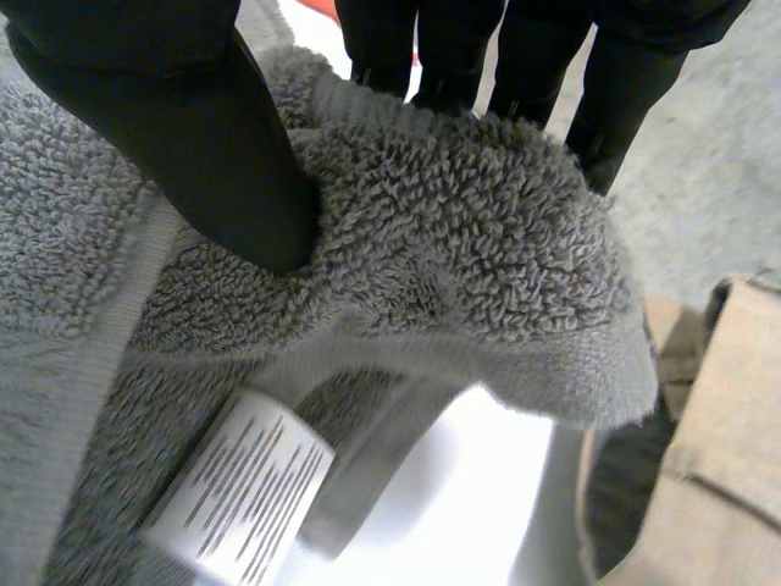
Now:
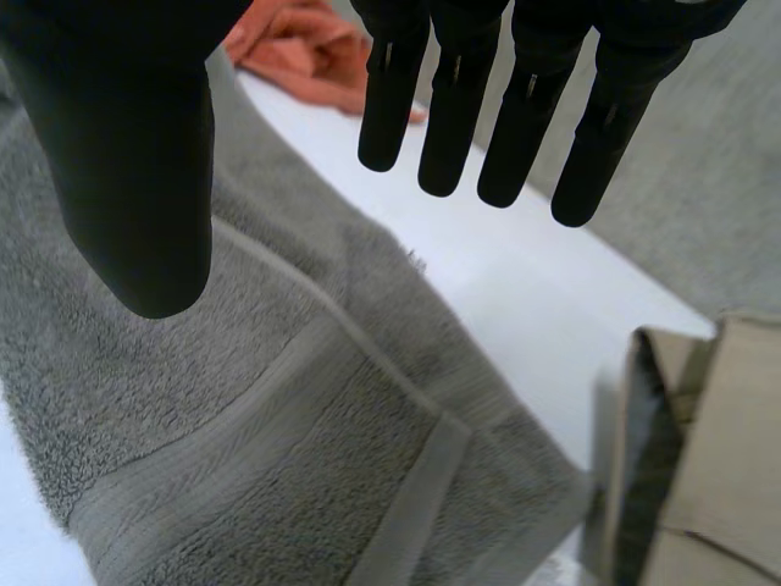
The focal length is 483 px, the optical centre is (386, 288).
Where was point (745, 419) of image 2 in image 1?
[748, 376]
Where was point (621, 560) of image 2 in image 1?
[596, 509]
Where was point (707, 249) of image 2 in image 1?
[672, 247]
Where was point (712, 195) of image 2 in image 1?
[688, 194]
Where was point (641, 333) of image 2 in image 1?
hidden
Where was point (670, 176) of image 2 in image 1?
[653, 168]
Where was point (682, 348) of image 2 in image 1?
[671, 312]
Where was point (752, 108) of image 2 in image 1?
[746, 112]
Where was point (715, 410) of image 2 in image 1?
[719, 364]
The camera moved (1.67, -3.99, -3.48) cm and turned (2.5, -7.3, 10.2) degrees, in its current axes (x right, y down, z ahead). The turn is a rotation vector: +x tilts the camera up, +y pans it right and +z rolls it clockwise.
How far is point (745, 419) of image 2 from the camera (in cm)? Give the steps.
Same point in image 1: (748, 376)
Lens distortion: small
Without the rotation = (748, 376) rotated by (-2.5, 7.3, -10.2) degrees = (871, 330)
Disparity in x = 871 - 745 = 126 px
Pixels from centre = 871 - 386 = 485 px
Depth = (focal length * move right - pixels from centre * move ahead) / disparity = (483 * 1.67 - 485 * (-3.48)) / 126 = (806.61 - (-1687.8)) / 126 = 2494.41 / 126 = 19.8 cm
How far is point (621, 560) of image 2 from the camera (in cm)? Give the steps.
Same point in image 1: (596, 509)
Lens distortion: small
Without the rotation = (596, 509) rotated by (-2.5, 7.3, -10.2) degrees = (722, 502)
Disparity in x = 722 - 621 = 101 px
Pixels from centre = 722 - 386 = 336 px
Depth = (focal length * move right - pixels from centre * move ahead) / disparity = (483 * 1.67 - 336 * (-3.48)) / 101 = (806.61 - (-1169.28)) / 101 = 1975.89 / 101 = 19.6 cm
